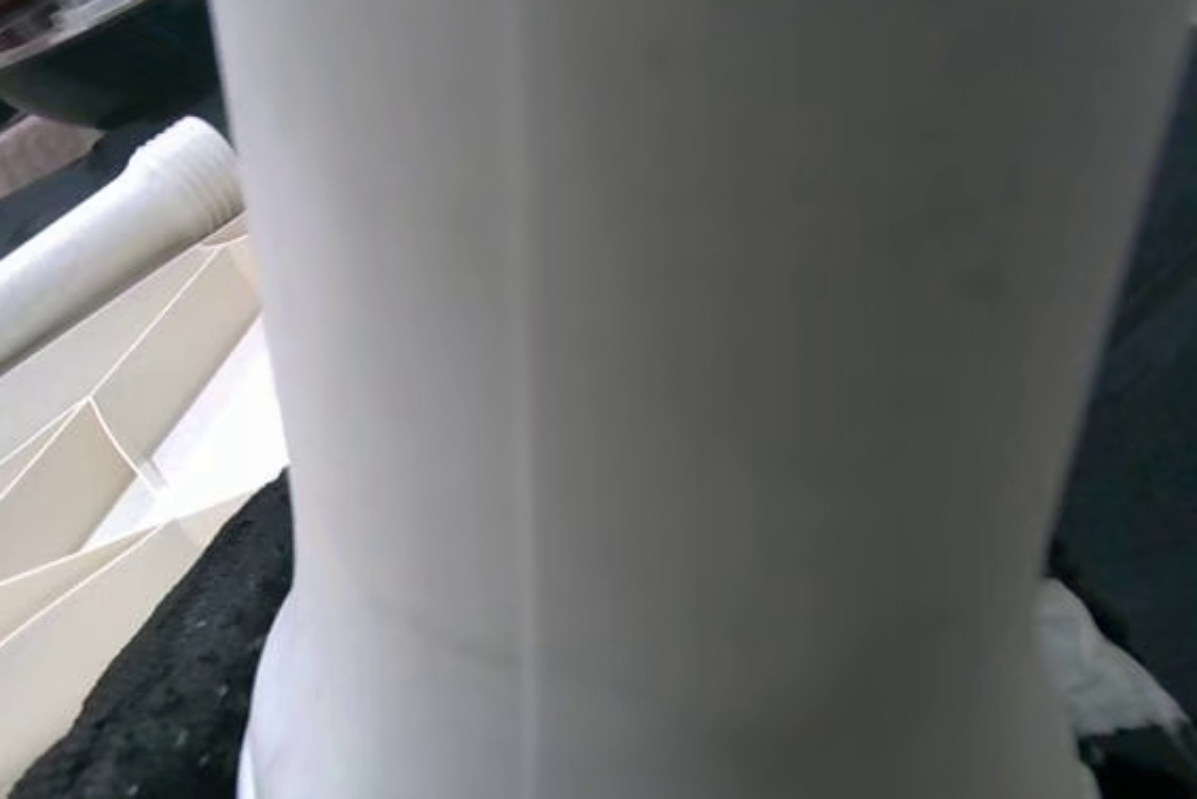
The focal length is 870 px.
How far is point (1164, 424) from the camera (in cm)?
17.2
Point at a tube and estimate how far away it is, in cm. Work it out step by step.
Location: (176, 191)
Opposite edges: (3, 260), (52, 334)
Size in the image = sqrt((52 - 3)**2 + (334 - 260)**2) = 89 px
Actual size ~ 3.4 cm
Depth = focal length * actual size / size in the image = 870 * 3.4 / 89 = 33.2 cm
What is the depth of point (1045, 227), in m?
0.051
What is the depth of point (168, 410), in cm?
30.6
